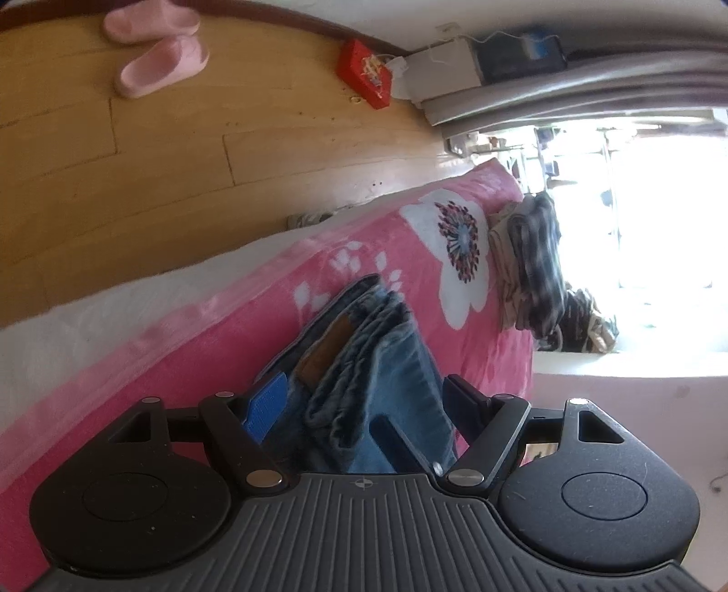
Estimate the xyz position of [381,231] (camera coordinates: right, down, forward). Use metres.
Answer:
(0.016, -0.076, 0.370)

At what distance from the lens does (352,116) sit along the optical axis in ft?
3.410

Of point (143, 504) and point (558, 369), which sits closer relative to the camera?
point (143, 504)

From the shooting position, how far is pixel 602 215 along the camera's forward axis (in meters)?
2.205

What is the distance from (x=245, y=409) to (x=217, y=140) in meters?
0.753

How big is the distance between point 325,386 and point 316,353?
0.086 ft

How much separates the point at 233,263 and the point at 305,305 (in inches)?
3.43

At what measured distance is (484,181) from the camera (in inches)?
26.80

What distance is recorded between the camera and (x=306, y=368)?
0.217 metres

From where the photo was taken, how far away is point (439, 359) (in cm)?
41.7

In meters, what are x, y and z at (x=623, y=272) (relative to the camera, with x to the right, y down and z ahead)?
(2.142, -0.237, 2.256)

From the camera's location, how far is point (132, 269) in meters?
0.535

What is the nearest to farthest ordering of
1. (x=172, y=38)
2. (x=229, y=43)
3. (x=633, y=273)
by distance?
(x=172, y=38) < (x=229, y=43) < (x=633, y=273)

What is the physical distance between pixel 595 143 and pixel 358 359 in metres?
2.774

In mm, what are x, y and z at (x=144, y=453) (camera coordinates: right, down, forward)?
(-52, 36, 62)

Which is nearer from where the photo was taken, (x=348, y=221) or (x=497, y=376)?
(x=348, y=221)

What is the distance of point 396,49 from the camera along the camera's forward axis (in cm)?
115.2

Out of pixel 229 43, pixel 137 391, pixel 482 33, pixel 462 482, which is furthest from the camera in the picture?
pixel 482 33

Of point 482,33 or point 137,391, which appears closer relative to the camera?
point 137,391

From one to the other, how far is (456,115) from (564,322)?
153.1 centimetres

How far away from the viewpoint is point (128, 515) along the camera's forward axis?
0.043m

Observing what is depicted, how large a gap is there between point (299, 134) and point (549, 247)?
70.6cm

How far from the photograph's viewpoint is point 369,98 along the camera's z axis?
1.074m
